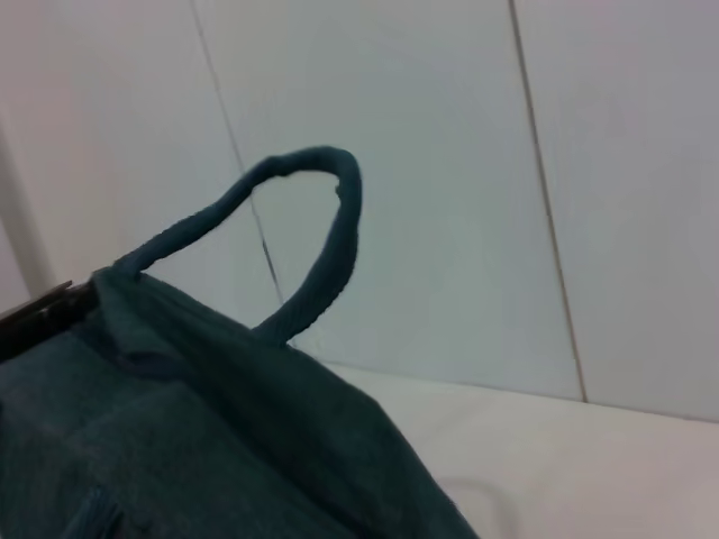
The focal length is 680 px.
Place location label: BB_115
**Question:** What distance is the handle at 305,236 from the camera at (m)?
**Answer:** 0.748

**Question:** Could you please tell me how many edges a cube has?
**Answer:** 12 edges

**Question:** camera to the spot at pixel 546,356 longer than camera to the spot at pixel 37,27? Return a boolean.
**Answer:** false

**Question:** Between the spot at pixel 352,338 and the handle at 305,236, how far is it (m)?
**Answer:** 0.125

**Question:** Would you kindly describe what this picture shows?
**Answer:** A dark teal fabric-like item with a raised loop is seen close up in front of pale panels and a white surface, with a dark object at the left edge.

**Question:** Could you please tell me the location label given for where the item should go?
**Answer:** BB_115

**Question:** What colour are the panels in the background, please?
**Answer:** White or pale grey

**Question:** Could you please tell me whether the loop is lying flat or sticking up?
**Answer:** The loop is sticking up in an arch.

